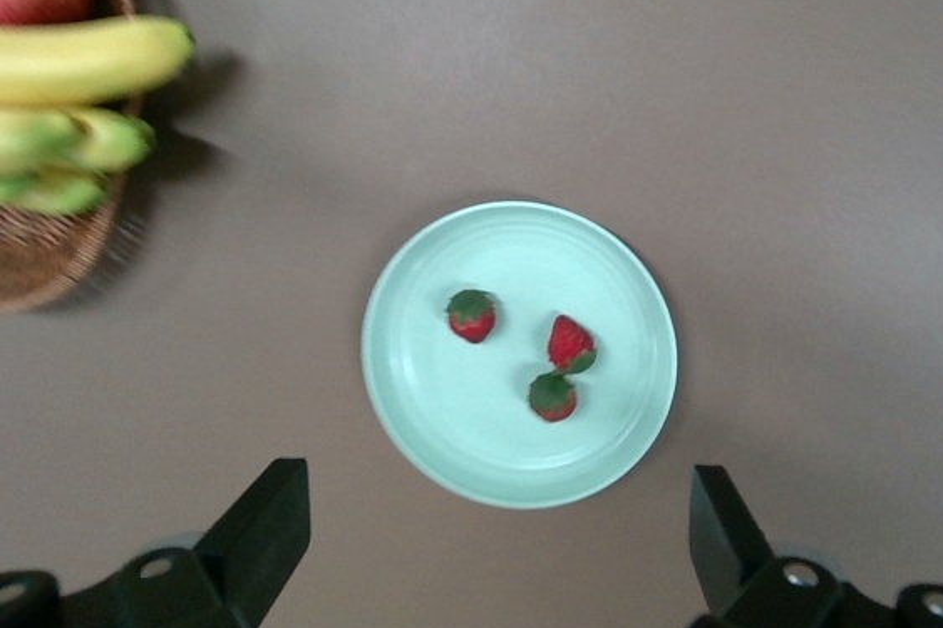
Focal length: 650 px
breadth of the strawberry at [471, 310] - 1.1in
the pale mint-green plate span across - 7.8in
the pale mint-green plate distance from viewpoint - 17.3in
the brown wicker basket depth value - 17.9in
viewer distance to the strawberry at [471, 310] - 15.8in
